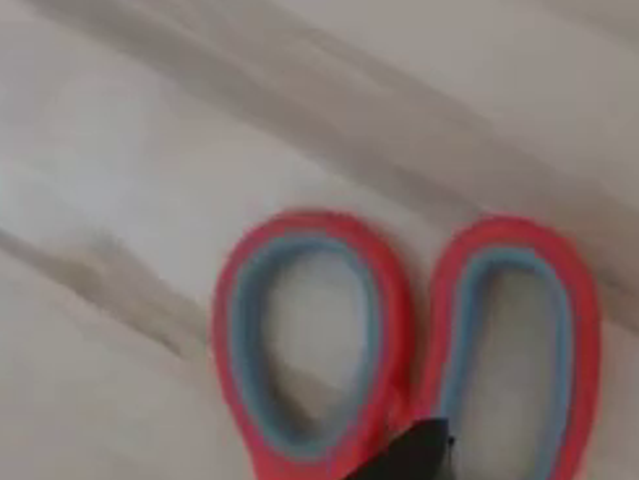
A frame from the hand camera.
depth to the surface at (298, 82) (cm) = 17.3
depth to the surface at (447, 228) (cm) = 16.2
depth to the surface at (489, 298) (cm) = 15.8
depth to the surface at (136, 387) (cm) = 18.0
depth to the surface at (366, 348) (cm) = 16.5
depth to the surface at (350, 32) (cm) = 17.0
